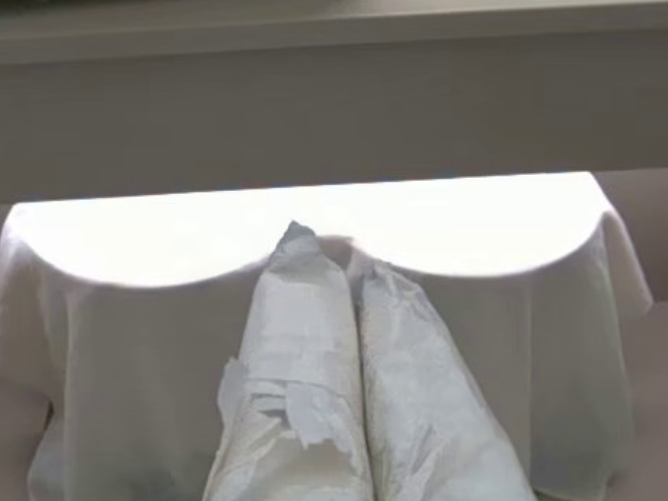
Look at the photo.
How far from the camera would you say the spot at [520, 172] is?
The spot at [520, 172] sits about 0.582m away.

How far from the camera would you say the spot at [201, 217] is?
The spot at [201, 217] sits about 0.791m away.

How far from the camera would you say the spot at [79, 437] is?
The spot at [79, 437] sits about 0.784m away.

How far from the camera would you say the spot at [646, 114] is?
The spot at [646, 114] sits about 0.566m away.

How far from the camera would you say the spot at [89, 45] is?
The spot at [89, 45] sits about 0.498m away.

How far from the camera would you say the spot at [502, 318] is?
The spot at [502, 318] sits about 0.743m away.

